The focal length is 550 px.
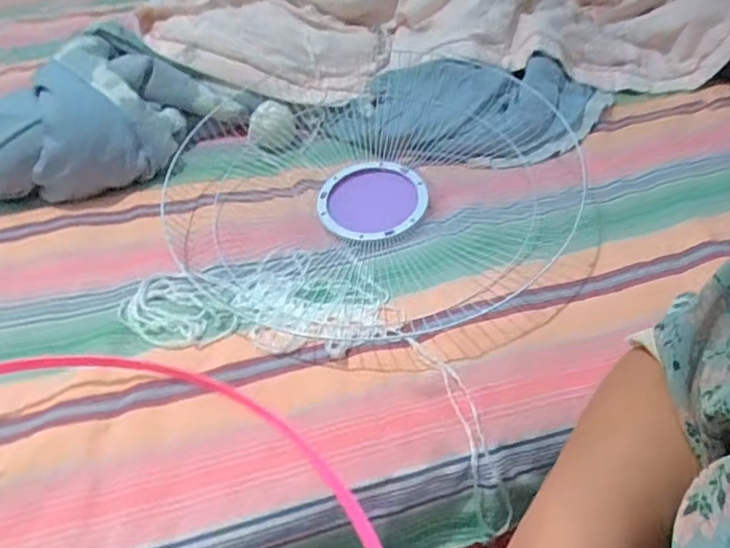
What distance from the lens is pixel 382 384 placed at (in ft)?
1.492

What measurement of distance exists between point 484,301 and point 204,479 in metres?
0.277

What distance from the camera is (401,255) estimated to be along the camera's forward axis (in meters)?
0.569

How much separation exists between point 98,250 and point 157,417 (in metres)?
0.244

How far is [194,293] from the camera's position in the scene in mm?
527

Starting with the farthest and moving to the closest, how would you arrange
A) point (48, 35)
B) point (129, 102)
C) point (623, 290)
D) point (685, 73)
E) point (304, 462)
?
point (48, 35) > point (685, 73) > point (129, 102) > point (623, 290) > point (304, 462)

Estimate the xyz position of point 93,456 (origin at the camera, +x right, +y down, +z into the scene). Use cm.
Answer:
(-20.6, 13.8, 42.1)

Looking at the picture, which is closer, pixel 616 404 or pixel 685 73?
pixel 616 404

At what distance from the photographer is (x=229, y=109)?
738 mm

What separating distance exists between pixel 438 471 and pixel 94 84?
57.3cm

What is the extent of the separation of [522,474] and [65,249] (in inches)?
19.92

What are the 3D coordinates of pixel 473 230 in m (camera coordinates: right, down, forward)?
(0.114, -0.046, 0.580)

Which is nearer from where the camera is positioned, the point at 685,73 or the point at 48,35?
the point at 685,73

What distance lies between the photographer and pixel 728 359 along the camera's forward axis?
0.267 meters

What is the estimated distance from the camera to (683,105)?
2.575ft

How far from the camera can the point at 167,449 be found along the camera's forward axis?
42.9 centimetres

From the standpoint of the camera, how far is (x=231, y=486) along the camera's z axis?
412 millimetres

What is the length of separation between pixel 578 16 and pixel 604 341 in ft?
1.914

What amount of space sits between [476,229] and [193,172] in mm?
359

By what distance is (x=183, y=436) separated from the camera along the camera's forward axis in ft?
1.423

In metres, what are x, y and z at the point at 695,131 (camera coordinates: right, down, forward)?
(0.448, -0.193, 0.746)

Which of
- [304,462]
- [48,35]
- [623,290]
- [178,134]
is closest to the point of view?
[304,462]

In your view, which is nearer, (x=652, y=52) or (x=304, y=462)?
(x=304, y=462)
